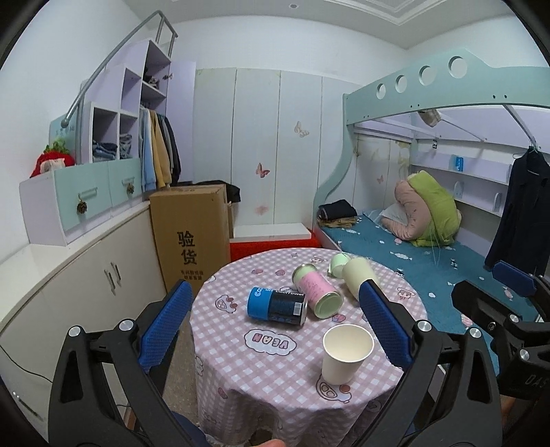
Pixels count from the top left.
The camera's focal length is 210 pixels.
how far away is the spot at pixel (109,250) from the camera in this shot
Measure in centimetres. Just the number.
69
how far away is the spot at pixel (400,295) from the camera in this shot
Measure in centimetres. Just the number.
45
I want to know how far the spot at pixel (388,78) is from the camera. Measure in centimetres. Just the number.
102
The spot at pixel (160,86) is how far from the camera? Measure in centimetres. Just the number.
136
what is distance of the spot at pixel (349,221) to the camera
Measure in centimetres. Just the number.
177
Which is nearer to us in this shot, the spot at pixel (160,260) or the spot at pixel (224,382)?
spot at pixel (224,382)
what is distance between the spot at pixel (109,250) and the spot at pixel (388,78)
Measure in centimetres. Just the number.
184
